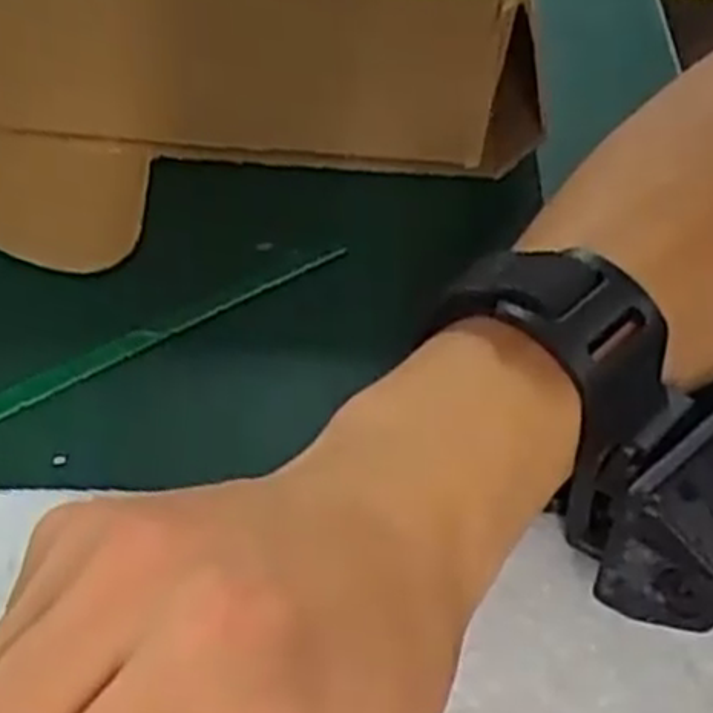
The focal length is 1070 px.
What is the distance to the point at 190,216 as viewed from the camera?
34.6 centimetres

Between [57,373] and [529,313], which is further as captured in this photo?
[57,373]

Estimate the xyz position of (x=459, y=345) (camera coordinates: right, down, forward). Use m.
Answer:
(0.025, -0.003, 0.260)

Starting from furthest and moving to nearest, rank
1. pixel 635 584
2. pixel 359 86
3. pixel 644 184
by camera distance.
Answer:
pixel 359 86 > pixel 644 184 > pixel 635 584

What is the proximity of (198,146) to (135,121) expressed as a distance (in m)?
0.023

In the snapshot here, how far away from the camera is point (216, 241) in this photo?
1.124 feet

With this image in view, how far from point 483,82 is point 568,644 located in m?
0.169

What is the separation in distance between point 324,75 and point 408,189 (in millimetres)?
53

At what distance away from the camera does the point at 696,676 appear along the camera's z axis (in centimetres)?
26.3

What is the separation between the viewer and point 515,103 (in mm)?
343

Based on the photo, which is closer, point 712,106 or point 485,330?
point 485,330

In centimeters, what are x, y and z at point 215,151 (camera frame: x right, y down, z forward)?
(-4.8, -7.1, 36.3)

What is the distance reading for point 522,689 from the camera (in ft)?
0.840

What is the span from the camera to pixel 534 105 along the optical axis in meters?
0.344

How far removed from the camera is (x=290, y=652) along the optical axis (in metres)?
0.174

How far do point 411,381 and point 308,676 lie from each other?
94 mm

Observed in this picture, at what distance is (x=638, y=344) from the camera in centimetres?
25.9

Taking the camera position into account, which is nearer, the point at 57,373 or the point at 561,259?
the point at 561,259

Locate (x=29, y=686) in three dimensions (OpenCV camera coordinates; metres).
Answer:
(-0.051, 0.051, 0.168)

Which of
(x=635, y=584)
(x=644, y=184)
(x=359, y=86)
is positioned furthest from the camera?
(x=359, y=86)

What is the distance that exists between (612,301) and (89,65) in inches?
7.13

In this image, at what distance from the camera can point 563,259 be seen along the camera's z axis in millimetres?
264

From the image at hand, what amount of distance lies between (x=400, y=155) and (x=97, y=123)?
0.103 meters
